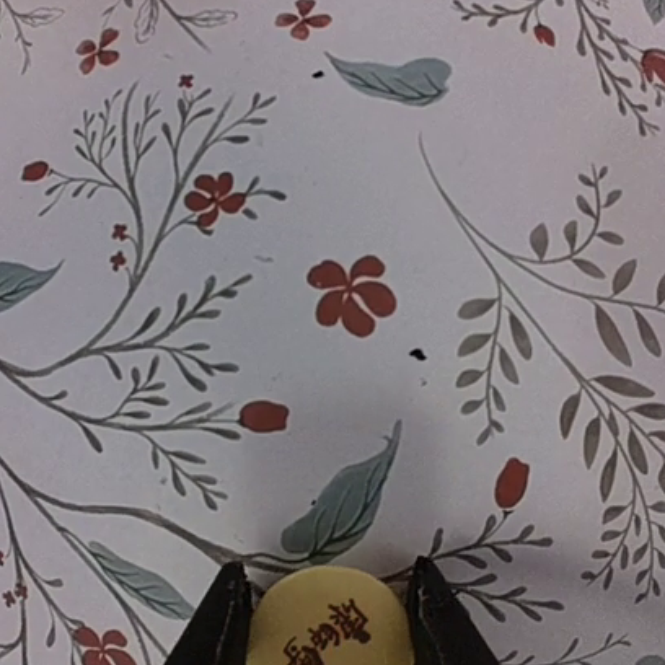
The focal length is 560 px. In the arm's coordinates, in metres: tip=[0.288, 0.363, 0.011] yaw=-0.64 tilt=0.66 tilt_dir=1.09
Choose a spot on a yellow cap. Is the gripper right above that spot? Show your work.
Yellow cap: at (328, 628)
Where the gripper would land: (328, 584)
Error right in the image ~ 0.002 m
Error up in the image ~ -0.004 m
Image right, in the arm's axes = (cos(yaw), sin(yaw)) = (cos(-0.64), sin(-0.64)) = (0.802, -0.597)
Image up, in the arm's axes = (-sin(yaw), cos(yaw)) = (0.597, 0.802)
Move = error right * image right + error up * image up = 0.002 * (0.802, -0.597) + (-0.004) * (0.597, 0.802) = (-0.001, -0.004) m
New position = tip + move = (0.288, 0.363) + (-0.001, -0.004) = (0.287, 0.359) m
Distance to move = sqrt((-0.001)**2 + (-0.004)**2) = 0.004 m
Lined up (within 0.02 m)? 0.004 < 0.02, so yes
